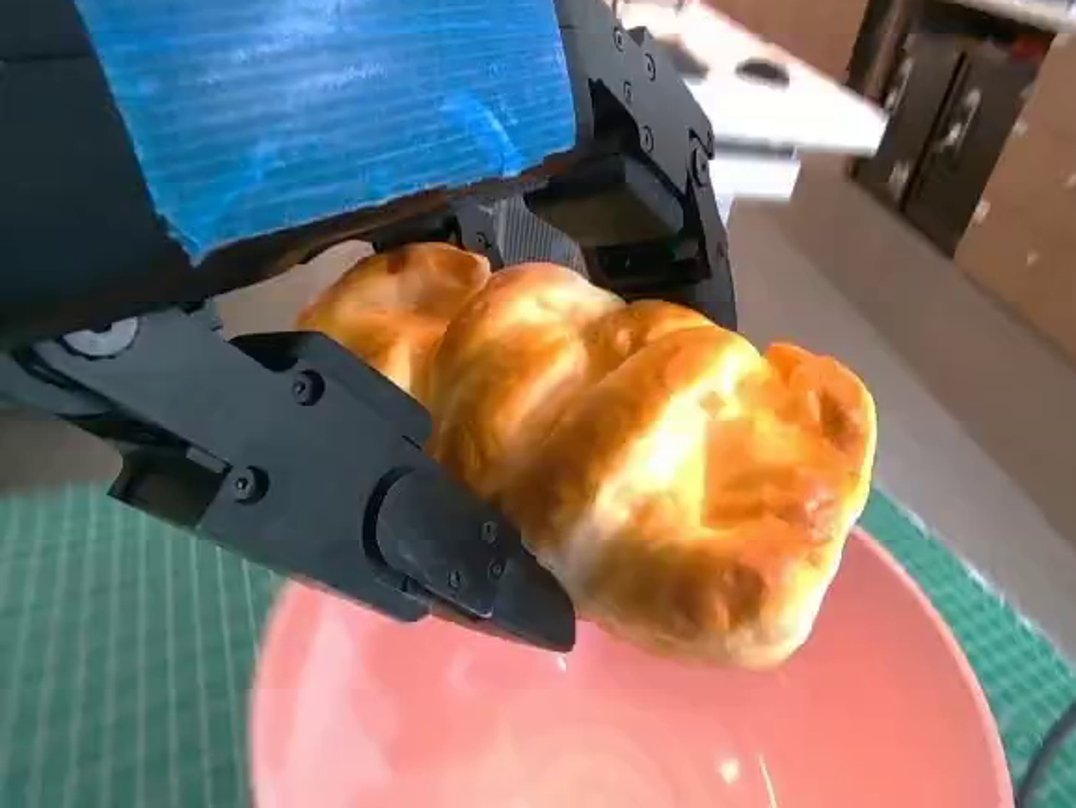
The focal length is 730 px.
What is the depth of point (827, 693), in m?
0.240
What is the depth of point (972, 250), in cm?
242.5
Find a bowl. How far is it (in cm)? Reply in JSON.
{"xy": [782, 734], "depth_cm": 24.5}
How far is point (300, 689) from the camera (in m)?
0.179
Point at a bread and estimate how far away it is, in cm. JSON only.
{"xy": [652, 455], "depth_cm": 10.4}
